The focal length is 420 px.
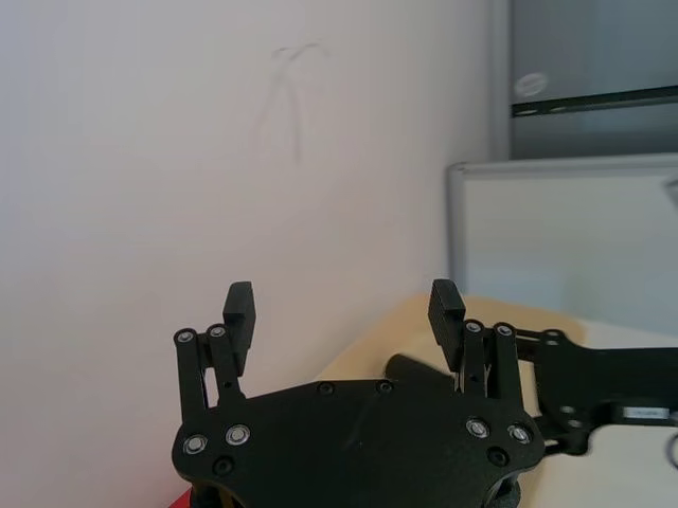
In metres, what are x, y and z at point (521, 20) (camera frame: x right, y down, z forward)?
(0.477, -0.611, 1.072)

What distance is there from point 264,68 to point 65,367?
35.3cm

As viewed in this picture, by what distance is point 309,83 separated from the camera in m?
0.530

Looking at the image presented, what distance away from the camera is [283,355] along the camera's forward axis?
0.581m

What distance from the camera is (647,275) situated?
28.51 inches

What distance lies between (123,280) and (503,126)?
1.096 meters

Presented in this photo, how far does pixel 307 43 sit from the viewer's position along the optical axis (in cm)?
51.1

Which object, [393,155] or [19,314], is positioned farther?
[393,155]

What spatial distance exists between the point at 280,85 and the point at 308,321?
325 millimetres

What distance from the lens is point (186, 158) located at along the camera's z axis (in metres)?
0.398

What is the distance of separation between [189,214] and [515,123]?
104.4cm

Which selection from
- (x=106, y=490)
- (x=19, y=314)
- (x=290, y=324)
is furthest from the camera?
(x=290, y=324)

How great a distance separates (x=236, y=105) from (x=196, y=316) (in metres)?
0.229

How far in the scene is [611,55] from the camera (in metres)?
1.009

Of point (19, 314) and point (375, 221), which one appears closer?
point (19, 314)

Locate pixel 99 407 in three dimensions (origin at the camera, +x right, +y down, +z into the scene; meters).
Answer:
(-0.211, 0.135, 0.366)

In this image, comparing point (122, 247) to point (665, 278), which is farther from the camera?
point (665, 278)

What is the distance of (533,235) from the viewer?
78.9 centimetres

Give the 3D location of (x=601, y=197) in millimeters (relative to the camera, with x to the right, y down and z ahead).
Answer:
(459, -102, 721)

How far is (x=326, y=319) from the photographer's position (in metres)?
0.651

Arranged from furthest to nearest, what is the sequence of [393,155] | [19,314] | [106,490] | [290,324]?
[393,155] > [290,324] > [106,490] > [19,314]

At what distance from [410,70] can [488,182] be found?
0.843 ft

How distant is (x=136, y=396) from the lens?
396 mm
